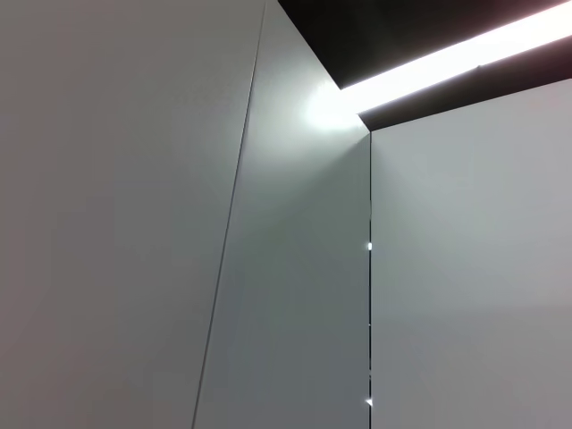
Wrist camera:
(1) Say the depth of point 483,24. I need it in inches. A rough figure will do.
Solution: 97 inches, roughly.
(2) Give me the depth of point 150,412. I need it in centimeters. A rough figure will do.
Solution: 48 centimeters from the camera.
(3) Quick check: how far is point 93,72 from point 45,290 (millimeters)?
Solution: It comes to 205 millimeters.
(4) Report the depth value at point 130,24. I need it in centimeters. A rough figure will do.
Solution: Somewhere near 56 centimeters.
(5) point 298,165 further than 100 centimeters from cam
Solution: no
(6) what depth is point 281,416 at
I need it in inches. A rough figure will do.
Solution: Estimated at 26 inches.
